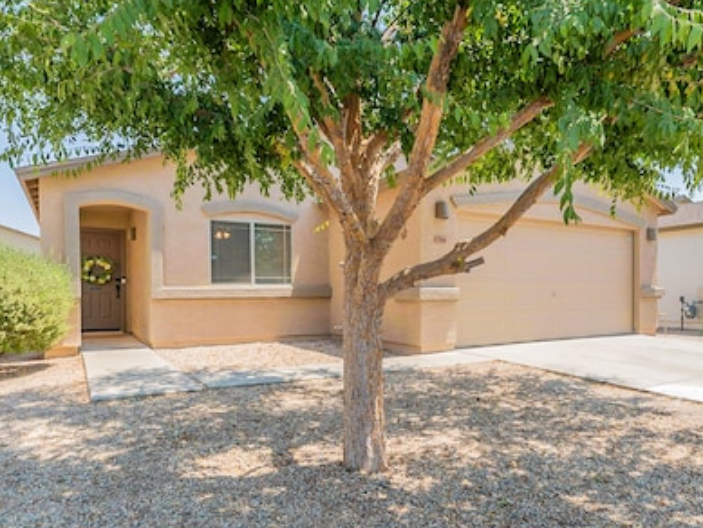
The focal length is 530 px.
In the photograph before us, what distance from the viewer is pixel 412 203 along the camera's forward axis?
3991 mm

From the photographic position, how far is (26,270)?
8.67 m

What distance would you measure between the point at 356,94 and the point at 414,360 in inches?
232

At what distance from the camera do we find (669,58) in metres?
3.42

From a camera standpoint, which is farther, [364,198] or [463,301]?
[463,301]

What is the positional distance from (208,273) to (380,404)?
26.4ft

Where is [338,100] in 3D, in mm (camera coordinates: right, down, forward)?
(-70, -1162, 3938)

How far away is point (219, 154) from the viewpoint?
13.9 ft

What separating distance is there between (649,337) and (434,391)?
320 inches

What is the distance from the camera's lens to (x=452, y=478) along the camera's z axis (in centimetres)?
394

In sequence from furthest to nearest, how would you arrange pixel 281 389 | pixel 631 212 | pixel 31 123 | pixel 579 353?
1. pixel 631 212
2. pixel 579 353
3. pixel 281 389
4. pixel 31 123

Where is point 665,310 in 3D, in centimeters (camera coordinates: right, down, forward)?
(1085, 159, 1723)

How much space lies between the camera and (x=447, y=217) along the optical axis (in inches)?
397

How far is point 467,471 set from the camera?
4.08 meters

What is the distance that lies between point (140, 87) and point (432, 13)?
1949 millimetres

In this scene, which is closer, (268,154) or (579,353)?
(268,154)

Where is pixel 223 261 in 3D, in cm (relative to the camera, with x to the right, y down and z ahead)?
(-268, -2, 1174)

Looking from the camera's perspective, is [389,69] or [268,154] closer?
[389,69]

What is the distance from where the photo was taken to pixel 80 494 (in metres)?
3.89

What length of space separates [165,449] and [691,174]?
5.62 m

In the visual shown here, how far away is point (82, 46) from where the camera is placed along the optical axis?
96.9 inches

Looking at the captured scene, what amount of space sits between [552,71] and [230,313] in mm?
9376

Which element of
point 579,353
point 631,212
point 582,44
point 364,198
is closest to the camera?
point 582,44
